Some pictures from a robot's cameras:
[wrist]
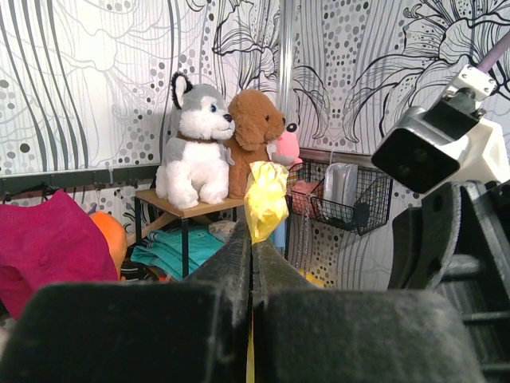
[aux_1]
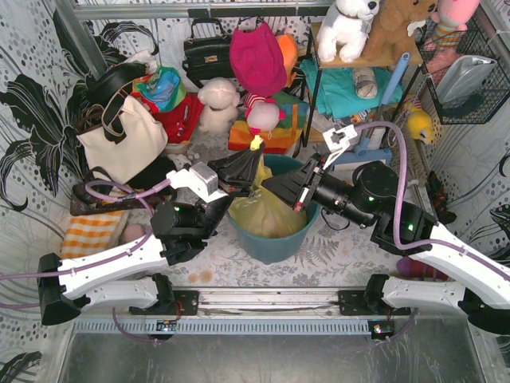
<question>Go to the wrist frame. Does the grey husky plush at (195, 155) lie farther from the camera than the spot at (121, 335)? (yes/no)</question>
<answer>Yes</answer>
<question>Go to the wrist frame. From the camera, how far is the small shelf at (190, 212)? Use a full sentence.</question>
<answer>The distance from the camera to the small shelf at (190, 212) is 55.3 centimeters.</answer>
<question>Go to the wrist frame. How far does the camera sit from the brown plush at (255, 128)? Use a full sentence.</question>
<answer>The brown plush at (255, 128) is at a depth of 61.7 centimeters.</answer>
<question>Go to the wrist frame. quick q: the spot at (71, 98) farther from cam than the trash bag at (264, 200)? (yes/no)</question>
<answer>Yes</answer>
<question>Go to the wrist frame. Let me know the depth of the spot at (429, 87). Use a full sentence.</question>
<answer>The spot at (429, 87) appears at a camera distance of 64.8 centimeters.</answer>
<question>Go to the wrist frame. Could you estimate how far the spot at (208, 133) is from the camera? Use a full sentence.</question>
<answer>The camera sees the spot at (208, 133) at a depth of 56.4 centimeters.</answer>
